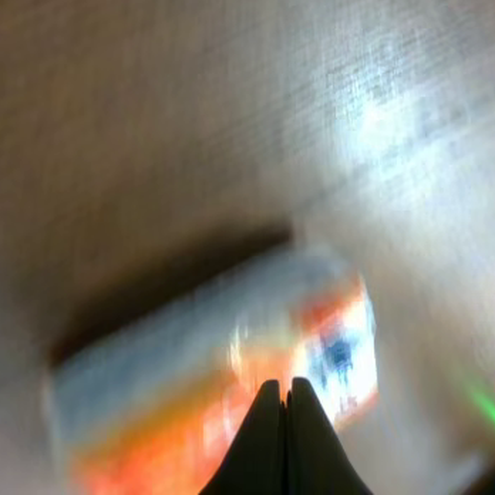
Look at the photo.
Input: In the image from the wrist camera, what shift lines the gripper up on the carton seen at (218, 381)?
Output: 1.4 cm to the left and 0.1 cm up
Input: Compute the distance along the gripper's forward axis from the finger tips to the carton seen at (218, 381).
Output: 0.5 cm
